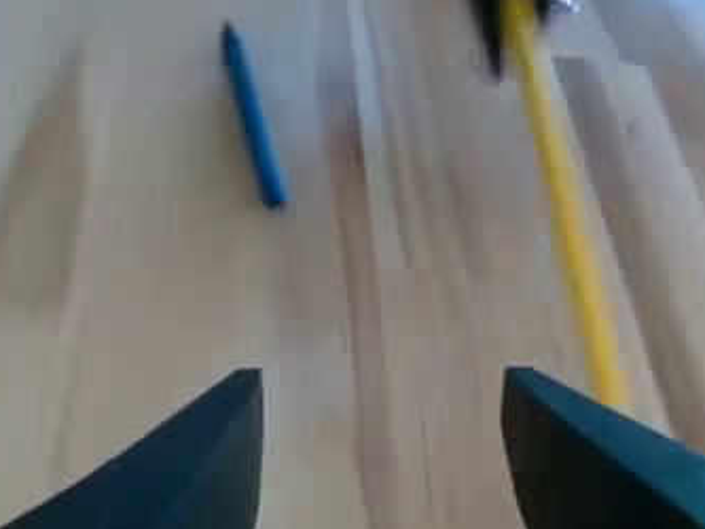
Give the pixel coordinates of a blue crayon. (252, 115)
